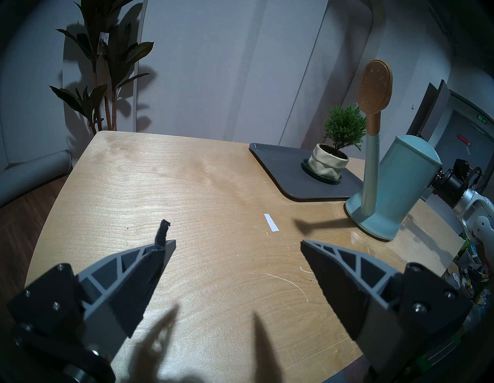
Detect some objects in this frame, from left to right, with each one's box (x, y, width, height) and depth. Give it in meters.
- tall dark leafy plant: [50, 84, 57, 51]; 0.975 m
- tall dark leafy plant: [102, 23, 52, 107]; 0.966 m
- dark gray tray: [250, 143, 113, 59]; 0.552 m
- small green potted plant: [307, 104, 59, 77]; 0.496 m
- light blue paper towel holder: [345, 60, 97, 180]; 0.363 m

